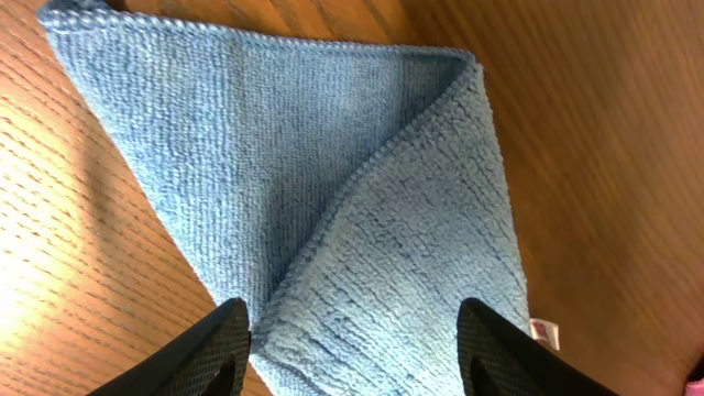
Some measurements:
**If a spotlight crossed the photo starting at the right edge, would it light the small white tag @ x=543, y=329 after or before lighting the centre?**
before

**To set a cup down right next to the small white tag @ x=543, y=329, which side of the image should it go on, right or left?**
right

